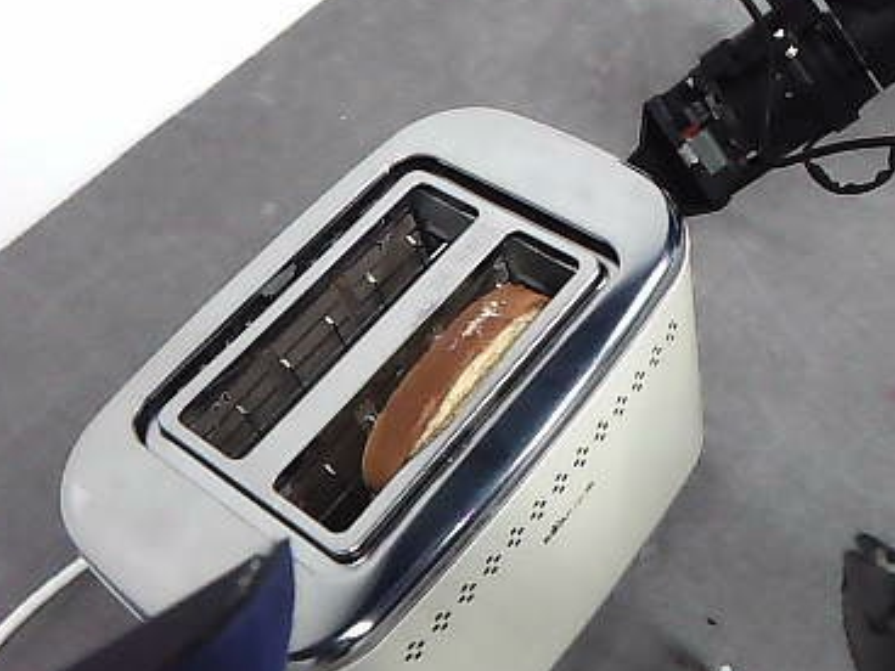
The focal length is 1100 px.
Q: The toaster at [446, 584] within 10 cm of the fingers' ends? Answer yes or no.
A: no
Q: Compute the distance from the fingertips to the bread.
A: ~28.8 cm
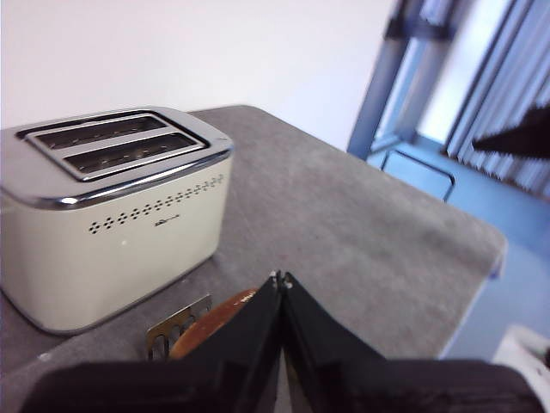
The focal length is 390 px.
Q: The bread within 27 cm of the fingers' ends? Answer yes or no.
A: yes
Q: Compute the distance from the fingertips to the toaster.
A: ~26.4 cm
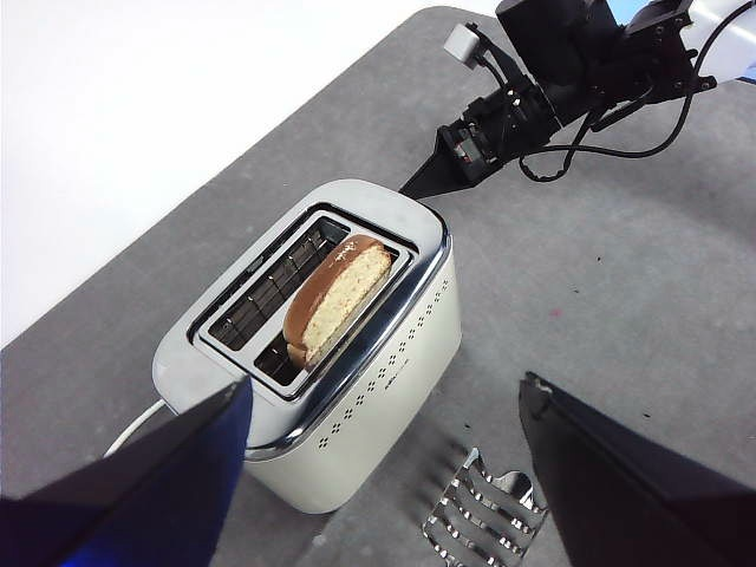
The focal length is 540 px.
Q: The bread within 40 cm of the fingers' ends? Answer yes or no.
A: yes
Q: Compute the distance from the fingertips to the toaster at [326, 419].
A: ~25.7 cm
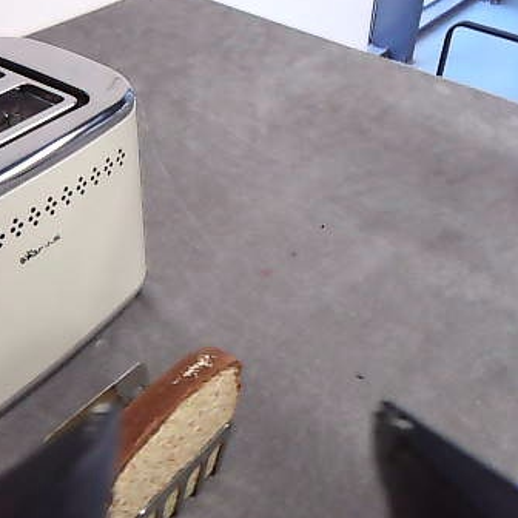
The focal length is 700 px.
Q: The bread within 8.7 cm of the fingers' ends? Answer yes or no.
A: no
